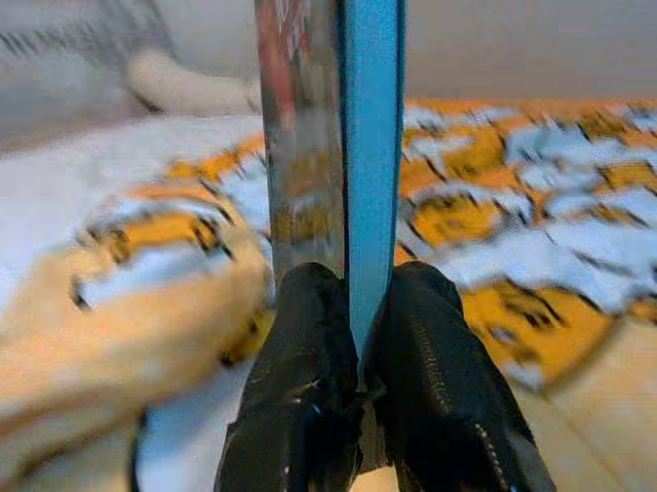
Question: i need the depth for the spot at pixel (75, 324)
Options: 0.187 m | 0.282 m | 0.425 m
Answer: 0.282 m

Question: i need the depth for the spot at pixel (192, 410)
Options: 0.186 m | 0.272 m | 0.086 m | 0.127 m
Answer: 0.272 m

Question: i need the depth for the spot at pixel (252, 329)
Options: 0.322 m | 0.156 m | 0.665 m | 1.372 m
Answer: 0.322 m

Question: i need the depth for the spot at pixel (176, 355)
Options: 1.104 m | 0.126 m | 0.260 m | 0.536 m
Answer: 0.260 m

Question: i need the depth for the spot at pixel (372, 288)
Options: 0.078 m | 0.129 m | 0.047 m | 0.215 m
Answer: 0.078 m

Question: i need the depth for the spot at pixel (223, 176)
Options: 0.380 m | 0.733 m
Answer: 0.733 m

